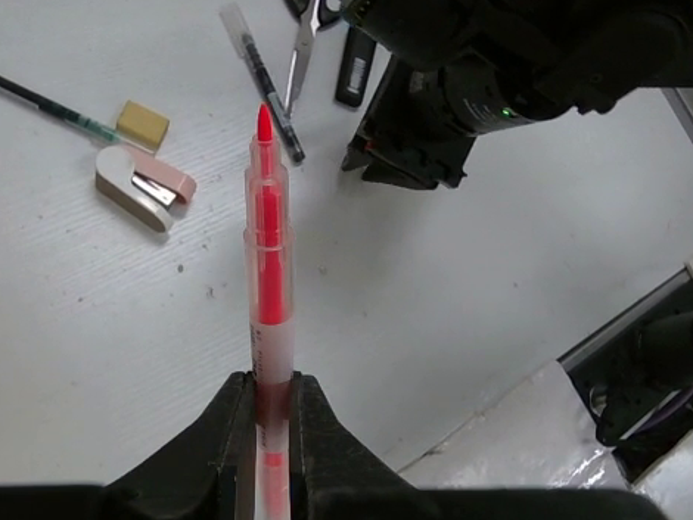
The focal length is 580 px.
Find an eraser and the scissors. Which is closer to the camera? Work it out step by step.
Eraser: at (143, 125), depth: about 40.8 cm
Scissors: at (311, 5), depth: about 48.6 cm
Comparison: 40.8 < 48.6
Answer: eraser
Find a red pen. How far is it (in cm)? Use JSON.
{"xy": [269, 236], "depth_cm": 10.4}
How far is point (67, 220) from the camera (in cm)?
38.9
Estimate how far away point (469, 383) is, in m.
0.464
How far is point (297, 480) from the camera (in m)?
0.081
